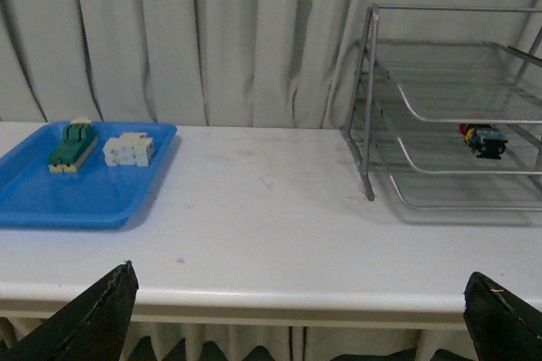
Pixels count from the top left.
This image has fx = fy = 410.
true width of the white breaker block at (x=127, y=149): 8.4 centimeters
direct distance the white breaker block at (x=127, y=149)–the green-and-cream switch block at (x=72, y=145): 10.2 centimeters
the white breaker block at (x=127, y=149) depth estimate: 67.8 centimeters
